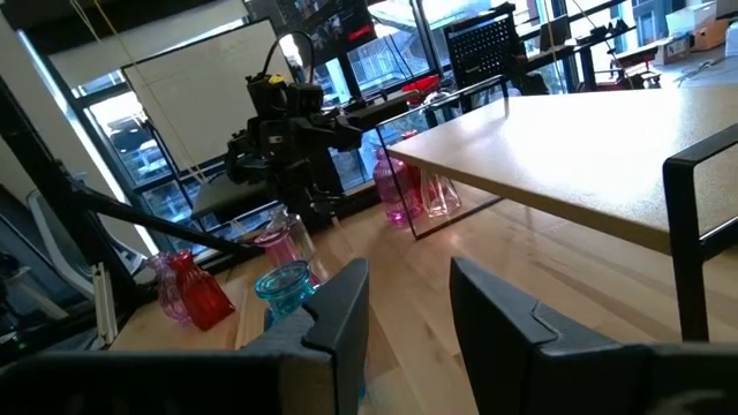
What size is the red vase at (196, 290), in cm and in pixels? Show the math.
Real size ~ 11.5 cm
Endpoints: (174, 256), (218, 322)
Size in the image = sqrt((218 - 174)**2 + (322 - 256)**2) = 79 px
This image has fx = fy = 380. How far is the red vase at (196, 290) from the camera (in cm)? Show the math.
Depth = focal length * real size / size in the image = 380 * 11.5 / 79 = 55.3 cm
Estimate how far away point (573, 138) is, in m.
0.300
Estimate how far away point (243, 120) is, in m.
3.197
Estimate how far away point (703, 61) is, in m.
3.716
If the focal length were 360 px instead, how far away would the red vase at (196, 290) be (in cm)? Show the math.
Depth = focal length * real size / size in the image = 360 * 11.5 / 79 = 52.4 cm
